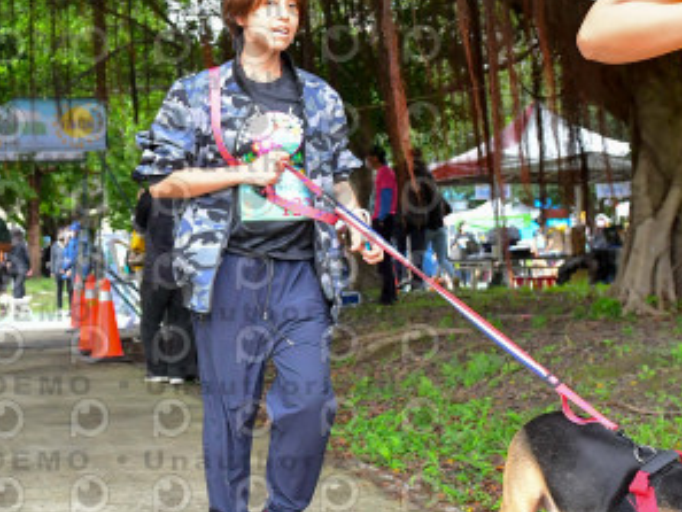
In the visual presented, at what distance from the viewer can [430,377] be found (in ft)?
27.1

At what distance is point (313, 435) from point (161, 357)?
600 cm

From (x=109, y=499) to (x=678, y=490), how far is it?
2698mm

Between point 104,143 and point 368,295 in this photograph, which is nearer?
point 104,143

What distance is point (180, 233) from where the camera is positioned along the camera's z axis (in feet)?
12.8

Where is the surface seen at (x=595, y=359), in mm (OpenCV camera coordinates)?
(1523, 621, 7776)

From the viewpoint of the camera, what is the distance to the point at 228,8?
387 cm

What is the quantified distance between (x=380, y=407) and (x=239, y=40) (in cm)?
397

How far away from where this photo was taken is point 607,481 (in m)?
3.14

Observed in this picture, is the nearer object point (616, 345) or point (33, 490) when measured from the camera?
point (33, 490)

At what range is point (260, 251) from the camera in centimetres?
381

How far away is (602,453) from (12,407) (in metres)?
5.71

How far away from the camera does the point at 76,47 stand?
43.6 ft

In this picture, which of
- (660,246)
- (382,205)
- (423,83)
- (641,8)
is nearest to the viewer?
(641,8)

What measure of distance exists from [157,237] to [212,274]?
17.4 feet

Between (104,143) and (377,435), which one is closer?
(377,435)

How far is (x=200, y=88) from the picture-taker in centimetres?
393

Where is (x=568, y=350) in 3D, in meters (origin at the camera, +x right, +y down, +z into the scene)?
(1.43, 0.60, 8.19)

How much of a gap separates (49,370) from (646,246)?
5067 mm

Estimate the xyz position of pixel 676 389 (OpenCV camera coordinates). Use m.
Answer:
(1.72, 0.69, 6.71)

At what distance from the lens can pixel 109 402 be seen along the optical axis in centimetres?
835

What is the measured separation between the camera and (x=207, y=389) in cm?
388

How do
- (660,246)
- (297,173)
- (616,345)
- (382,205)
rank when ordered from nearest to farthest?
(297,173) < (616,345) < (660,246) < (382,205)
